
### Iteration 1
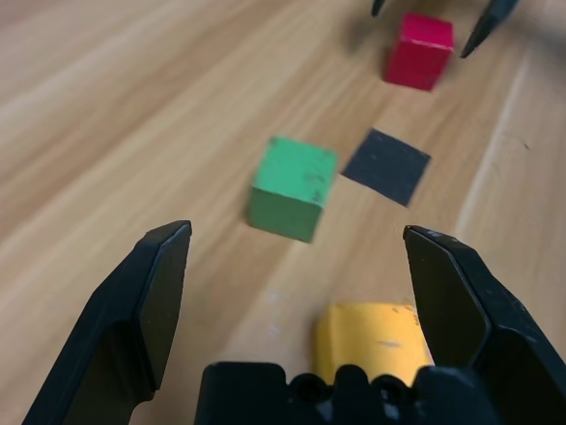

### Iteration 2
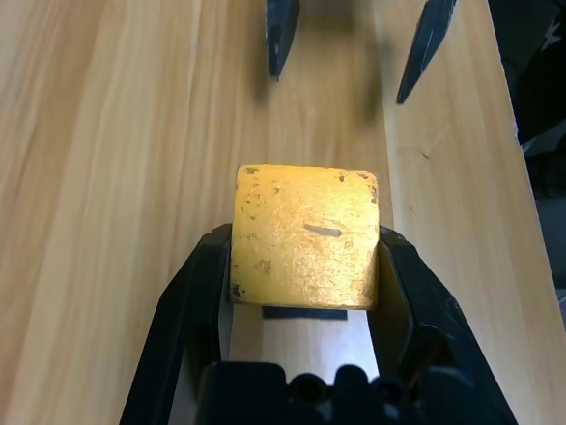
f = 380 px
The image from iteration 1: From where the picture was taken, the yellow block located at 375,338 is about 158 mm away.
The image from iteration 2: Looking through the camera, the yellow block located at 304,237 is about 102 mm away.
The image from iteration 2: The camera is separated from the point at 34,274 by 226 mm.
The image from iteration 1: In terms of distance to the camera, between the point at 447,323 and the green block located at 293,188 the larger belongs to the green block located at 293,188.
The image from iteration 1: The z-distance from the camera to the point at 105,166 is 244 mm.
